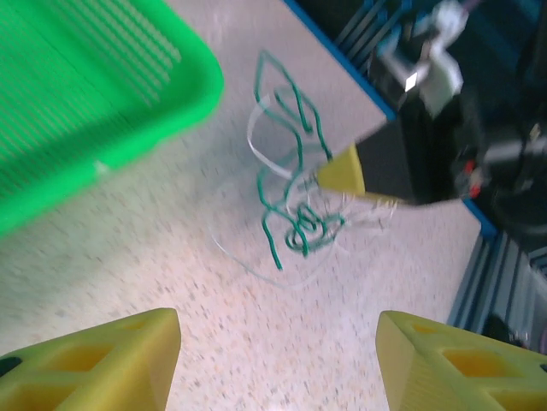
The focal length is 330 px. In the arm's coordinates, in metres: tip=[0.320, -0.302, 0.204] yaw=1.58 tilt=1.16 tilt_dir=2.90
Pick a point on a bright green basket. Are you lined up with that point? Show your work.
Bright green basket: at (103, 77)
Spot straight below the gripper: (145, 391)
Gap right in the image ≈ -0.105 m
Gap up in the image ≈ 0.263 m
Image right, in the arm's axes = (cos(yaw), sin(yaw)) = (cos(1.58), sin(1.58)) = (-0.009, 1.000)
Image up, in the arm's axes = (-sin(yaw), cos(yaw)) = (-1.000, -0.009)
Move = gap right * image right + gap up * image up = -0.105 * (-0.009, 1.000) + 0.263 * (-1.000, -0.009) = (-0.262, -0.107) m
Target = tip + move = (0.320, -0.302) + (-0.262, -0.107) = (0.058, -0.409) m
Length of the move = sqrt((-0.262)^2 + (-0.107)^2) = 0.283 m
Lined up (within 0.02 m)? 0.283 >= 0.02, so no
